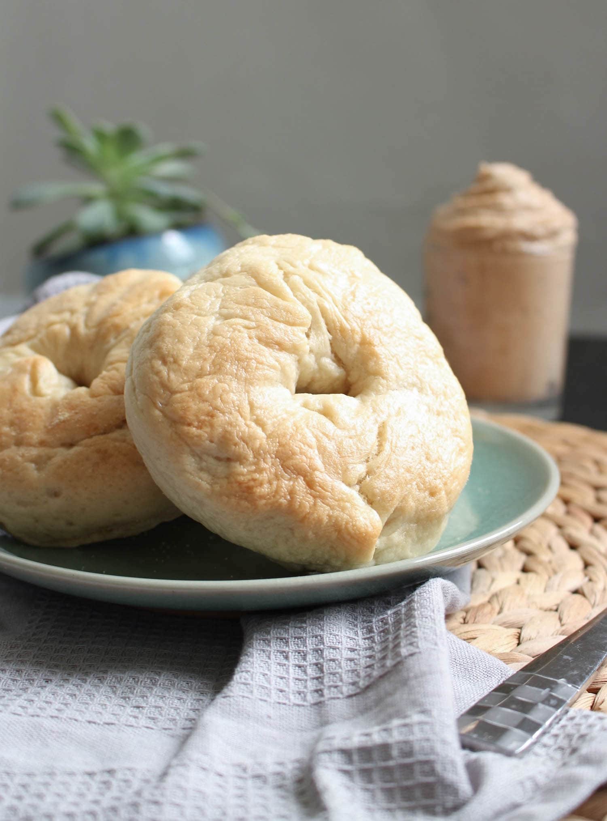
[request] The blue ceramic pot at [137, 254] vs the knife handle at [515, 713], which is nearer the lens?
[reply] It looks like the knife handle is nearer.
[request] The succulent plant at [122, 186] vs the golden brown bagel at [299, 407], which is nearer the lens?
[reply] It looks like the golden brown bagel is nearer.
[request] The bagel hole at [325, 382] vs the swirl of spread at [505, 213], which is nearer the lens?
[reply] It looks like the bagel hole is nearer.
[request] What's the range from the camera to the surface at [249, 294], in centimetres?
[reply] Roughly 36.6 centimetres.
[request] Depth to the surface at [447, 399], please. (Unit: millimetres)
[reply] About 379 millimetres.
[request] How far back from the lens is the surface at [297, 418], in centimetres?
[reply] 35.5 centimetres.
